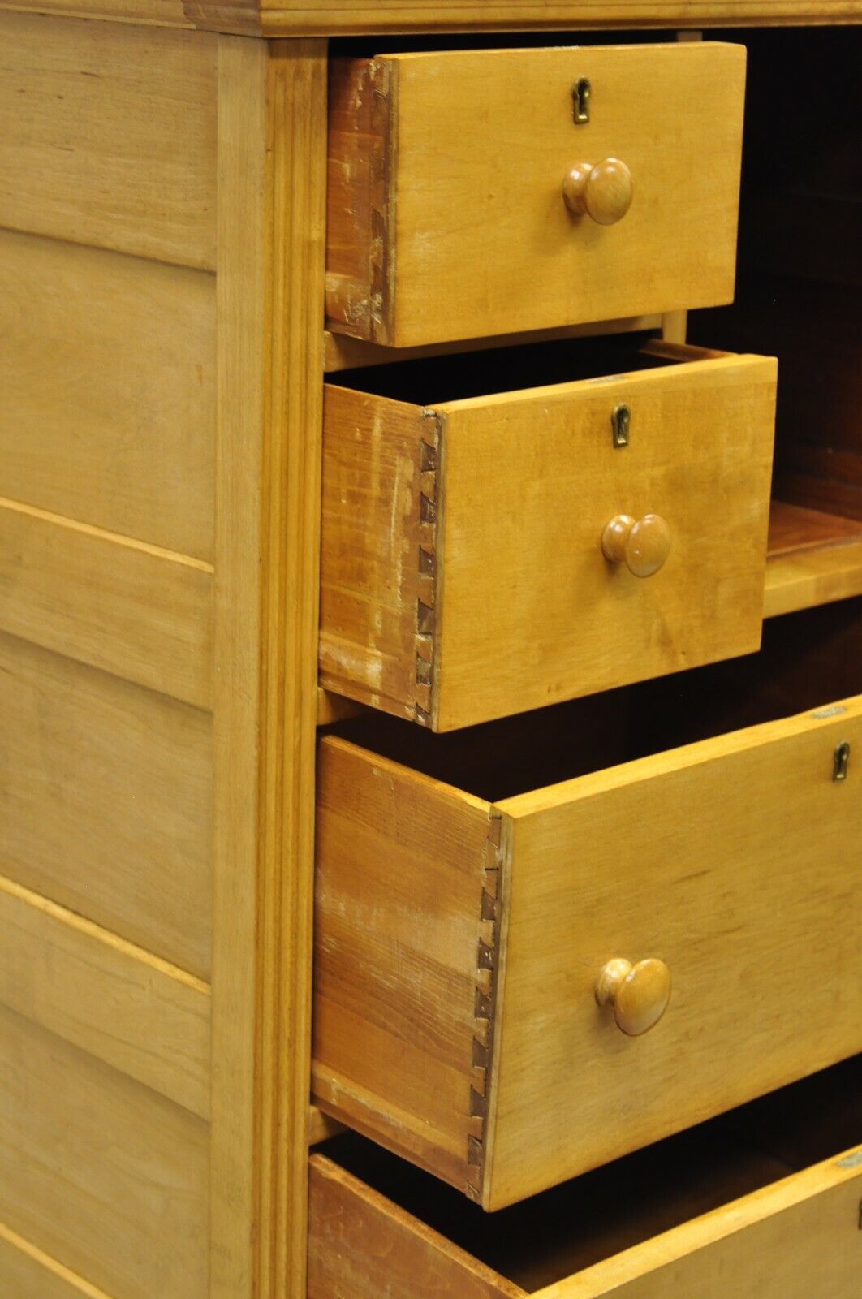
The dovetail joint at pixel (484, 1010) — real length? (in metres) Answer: approx. 0.20 m
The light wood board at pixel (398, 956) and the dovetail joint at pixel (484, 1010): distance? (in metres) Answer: approx. 0.07 m
